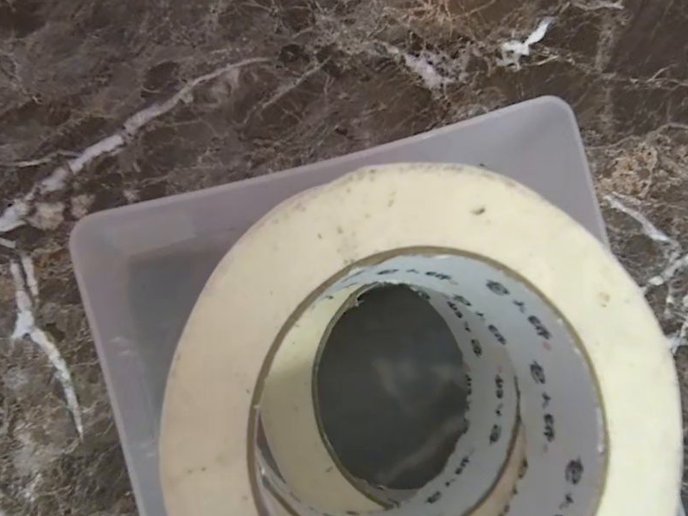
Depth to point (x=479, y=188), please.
13.7 centimetres.
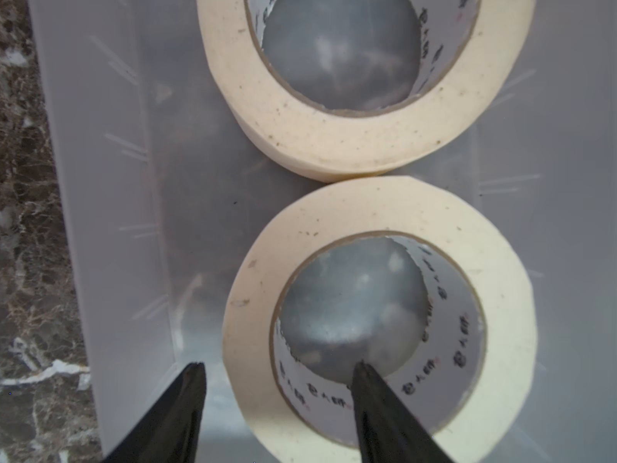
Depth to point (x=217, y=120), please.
12.7 centimetres.
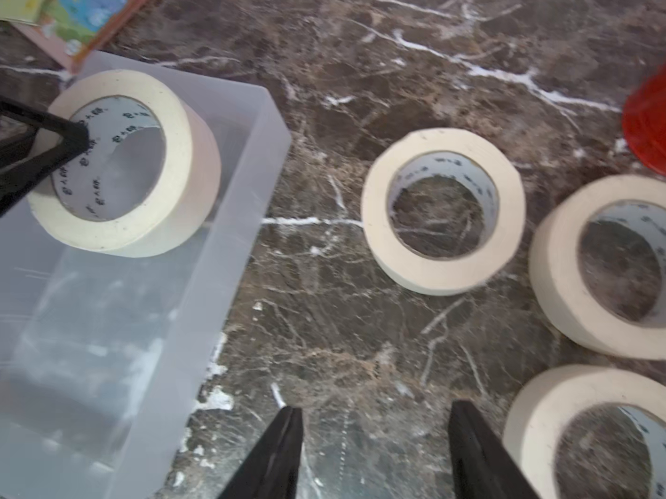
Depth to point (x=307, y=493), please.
22.9 centimetres.
